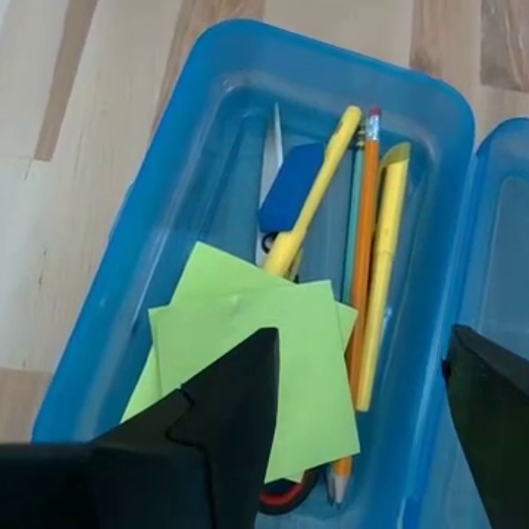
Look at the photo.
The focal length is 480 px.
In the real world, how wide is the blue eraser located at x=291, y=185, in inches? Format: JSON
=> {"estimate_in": 0.7}
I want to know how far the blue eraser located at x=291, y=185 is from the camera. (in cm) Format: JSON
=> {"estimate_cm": 23.3}
